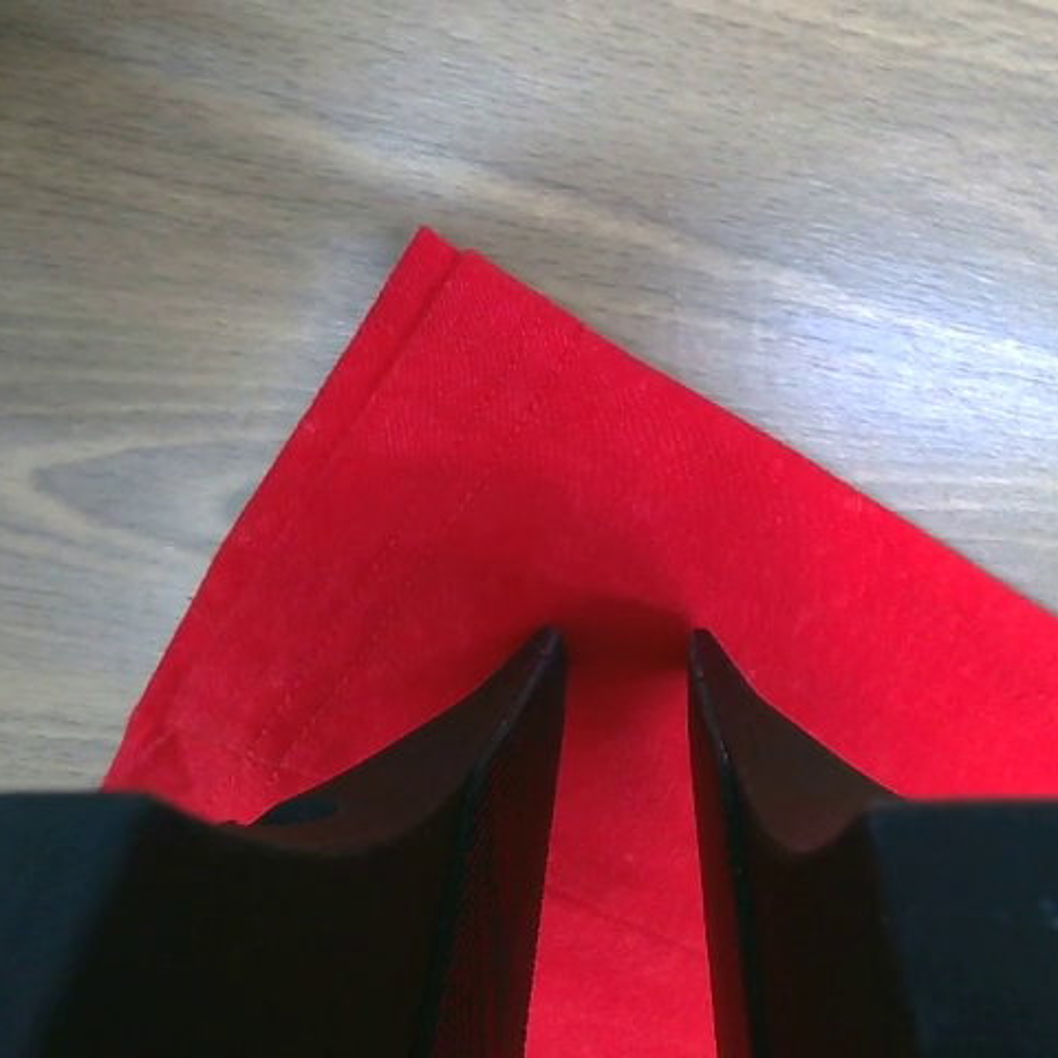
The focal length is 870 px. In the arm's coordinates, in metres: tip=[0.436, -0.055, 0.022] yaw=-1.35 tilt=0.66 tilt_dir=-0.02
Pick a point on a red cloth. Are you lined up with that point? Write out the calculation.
Red cloth: pixel (490, 479)
Spot straight below the gripper: (615, 638)
Offset right in the picture ≈ -0.021 m
Offset up in the picture ≈ 0.029 m
Picture right, in the arm's axes = (cos(yaw), sin(yaw)) = (cos(-1.35), sin(-1.35)) = (0.219, -0.976)
Picture up, in the arm's axes = (-sin(yaw), cos(yaw)) = (0.976, 0.219)
Move = offset right × picture right + offset up × picture up = -0.021 × (0.219, -0.976) + 0.029 × (0.976, 0.219) = (0.024, 0.027) m
Target = tip + move = (0.436, -0.055) + (0.024, 0.027) = (0.460, -0.028) m
Distance to move = √(0.024² + 0.027²) = 0.036 m
Lined up (within 0.02 m)? 0.036 ≥ 0.02, so no
